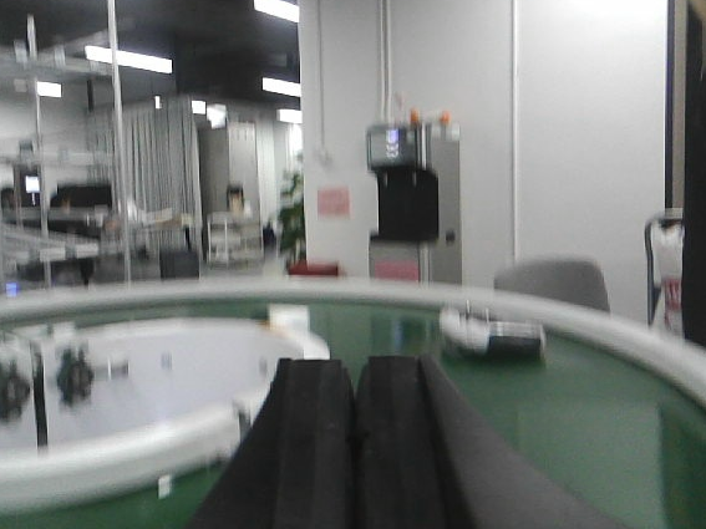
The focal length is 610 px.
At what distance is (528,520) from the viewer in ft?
0.24

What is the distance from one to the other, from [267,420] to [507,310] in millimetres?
1270

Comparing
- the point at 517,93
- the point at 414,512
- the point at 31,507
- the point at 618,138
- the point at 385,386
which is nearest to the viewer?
the point at 414,512

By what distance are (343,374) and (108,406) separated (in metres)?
1.13

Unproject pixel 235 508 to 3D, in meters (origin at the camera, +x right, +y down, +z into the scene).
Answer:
(-0.015, 0.031, 0.081)

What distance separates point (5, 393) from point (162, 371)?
0.26m

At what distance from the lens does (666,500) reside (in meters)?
0.57

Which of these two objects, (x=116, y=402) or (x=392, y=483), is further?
(x=116, y=402)

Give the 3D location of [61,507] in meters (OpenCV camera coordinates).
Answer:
(-0.274, 0.228, 0.597)

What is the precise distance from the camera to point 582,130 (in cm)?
315.2

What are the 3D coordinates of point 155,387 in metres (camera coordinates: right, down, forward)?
(-0.365, 0.227, 1.156)

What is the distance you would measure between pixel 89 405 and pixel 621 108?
2811mm

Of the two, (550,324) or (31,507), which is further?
(550,324)

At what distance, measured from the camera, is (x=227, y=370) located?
45.13 inches

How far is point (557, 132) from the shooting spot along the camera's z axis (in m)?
3.23

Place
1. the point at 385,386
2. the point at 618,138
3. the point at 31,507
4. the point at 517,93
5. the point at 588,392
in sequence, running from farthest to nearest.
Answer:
the point at 517,93
the point at 618,138
the point at 588,392
the point at 31,507
the point at 385,386

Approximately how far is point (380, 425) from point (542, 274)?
164.1 cm

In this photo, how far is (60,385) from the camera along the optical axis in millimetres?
1079

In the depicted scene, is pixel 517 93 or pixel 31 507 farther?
pixel 517 93

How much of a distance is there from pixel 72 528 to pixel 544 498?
0.59m

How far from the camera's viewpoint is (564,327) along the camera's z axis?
3.856ft

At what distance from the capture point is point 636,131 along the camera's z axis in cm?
300.7

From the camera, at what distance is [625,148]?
119.95 inches
